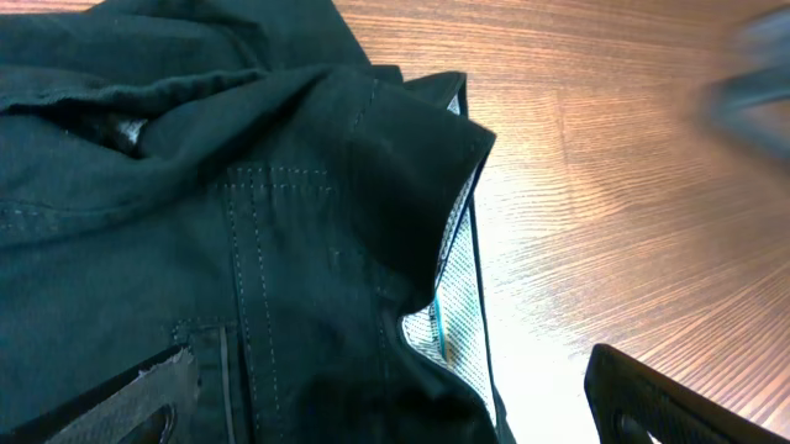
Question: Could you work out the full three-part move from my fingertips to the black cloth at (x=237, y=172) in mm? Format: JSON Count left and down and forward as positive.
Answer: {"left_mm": 73, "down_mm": -12, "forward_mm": 106}

